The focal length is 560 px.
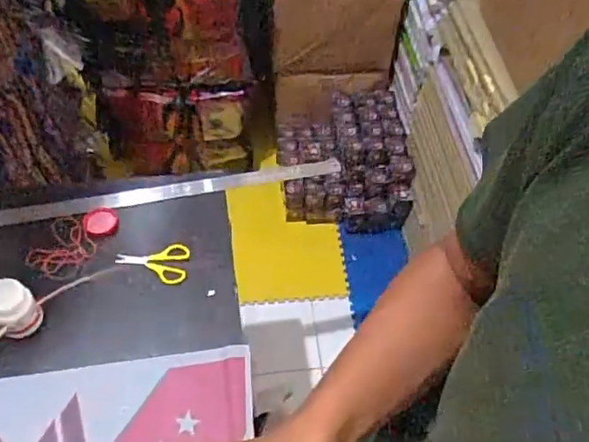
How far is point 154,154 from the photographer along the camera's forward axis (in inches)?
70.80

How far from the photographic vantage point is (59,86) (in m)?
1.49

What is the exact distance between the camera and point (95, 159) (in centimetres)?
172.2

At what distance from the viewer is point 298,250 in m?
1.83

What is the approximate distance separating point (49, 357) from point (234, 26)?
999 mm

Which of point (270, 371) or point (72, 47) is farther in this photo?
point (270, 371)

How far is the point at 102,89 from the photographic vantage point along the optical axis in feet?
5.13

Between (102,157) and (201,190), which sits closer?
(201,190)

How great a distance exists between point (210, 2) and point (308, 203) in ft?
2.15

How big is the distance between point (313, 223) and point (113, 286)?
3.316ft

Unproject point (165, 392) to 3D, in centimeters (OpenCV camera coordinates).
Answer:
(-18.0, 24.0, 78.5)

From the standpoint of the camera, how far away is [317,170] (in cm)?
101.0

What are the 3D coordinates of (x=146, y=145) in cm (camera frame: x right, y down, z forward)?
(-46.7, -23.8, 176.5)

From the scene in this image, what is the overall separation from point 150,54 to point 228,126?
0.32 m

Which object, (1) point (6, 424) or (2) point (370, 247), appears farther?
(2) point (370, 247)

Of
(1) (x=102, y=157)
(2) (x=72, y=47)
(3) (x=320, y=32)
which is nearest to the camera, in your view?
(2) (x=72, y=47)

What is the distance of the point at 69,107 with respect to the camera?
1568 mm

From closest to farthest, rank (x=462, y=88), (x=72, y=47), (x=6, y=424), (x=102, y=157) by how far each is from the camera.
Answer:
(x=6, y=424), (x=462, y=88), (x=72, y=47), (x=102, y=157)

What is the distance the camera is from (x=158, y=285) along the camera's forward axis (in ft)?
2.86

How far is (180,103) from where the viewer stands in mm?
1548

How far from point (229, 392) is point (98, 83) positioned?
3.463ft

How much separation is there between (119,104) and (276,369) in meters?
0.89

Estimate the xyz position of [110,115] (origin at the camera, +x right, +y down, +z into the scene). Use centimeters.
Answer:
(-54.3, -31.1, 165.0)
